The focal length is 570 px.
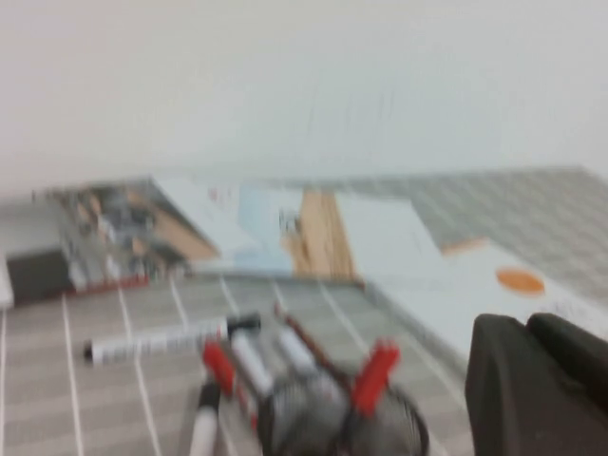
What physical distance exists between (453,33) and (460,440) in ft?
1.828

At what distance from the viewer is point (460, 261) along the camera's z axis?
63.6 cm

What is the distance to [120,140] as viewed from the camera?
27.40 inches

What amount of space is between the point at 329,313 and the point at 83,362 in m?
0.220

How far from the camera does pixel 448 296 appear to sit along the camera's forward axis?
0.572 m

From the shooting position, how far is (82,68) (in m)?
0.638

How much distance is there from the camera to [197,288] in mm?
560

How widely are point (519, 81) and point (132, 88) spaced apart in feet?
1.824

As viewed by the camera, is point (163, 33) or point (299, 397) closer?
point (299, 397)

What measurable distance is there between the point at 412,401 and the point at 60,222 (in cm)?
39.5

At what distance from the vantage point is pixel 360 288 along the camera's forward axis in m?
0.590

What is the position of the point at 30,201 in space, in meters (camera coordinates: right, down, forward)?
(-0.293, -0.037, 0.637)

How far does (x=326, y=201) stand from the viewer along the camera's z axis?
0.724m

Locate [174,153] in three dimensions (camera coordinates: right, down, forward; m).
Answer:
(-0.156, -0.105, 0.730)

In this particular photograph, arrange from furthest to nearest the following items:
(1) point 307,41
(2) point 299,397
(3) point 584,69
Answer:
(3) point 584,69 → (1) point 307,41 → (2) point 299,397

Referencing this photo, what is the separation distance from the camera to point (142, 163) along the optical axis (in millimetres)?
722

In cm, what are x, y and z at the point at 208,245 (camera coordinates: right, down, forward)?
(-9.2, 1.0, 58.9)

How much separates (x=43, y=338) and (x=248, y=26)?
41.6 cm

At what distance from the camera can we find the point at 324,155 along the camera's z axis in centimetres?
81.0

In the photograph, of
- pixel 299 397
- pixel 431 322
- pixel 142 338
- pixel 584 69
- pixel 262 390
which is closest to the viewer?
pixel 299 397

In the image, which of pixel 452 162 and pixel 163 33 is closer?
pixel 163 33

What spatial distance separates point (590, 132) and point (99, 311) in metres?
0.840

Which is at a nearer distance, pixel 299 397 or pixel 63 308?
pixel 299 397
